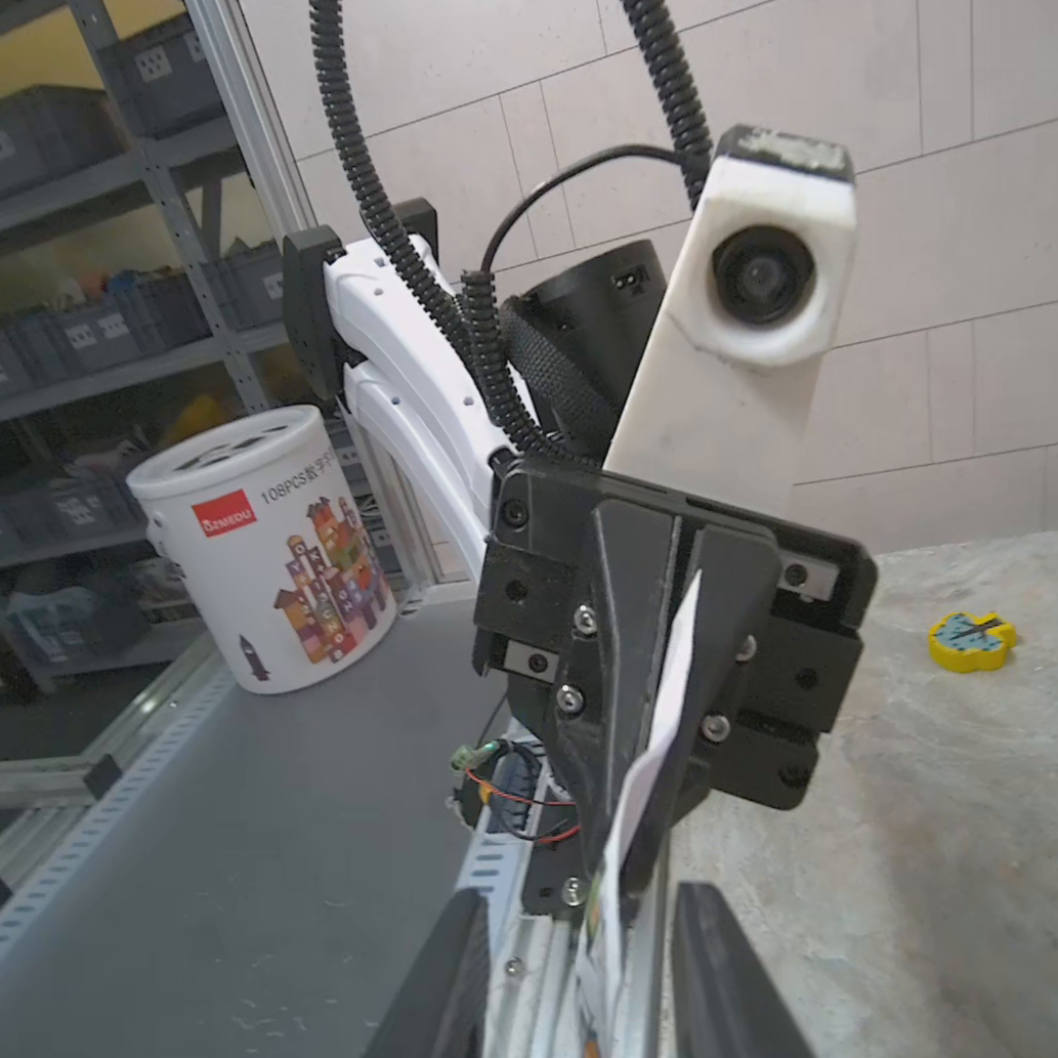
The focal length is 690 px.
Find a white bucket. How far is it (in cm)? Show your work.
Location: (250, 504)
Edges: (215, 428), (317, 681)
Apparent span = sqrt((317 - 215)^2 + (681 - 428)^2) = 273 px
Actual span: about 26.4 cm
Depth = focal length * actual span / apparent span = 690 * 26.4 / 273 = 66.7 cm
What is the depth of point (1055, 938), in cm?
33.2
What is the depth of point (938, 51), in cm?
52.6
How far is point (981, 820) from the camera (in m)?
0.392
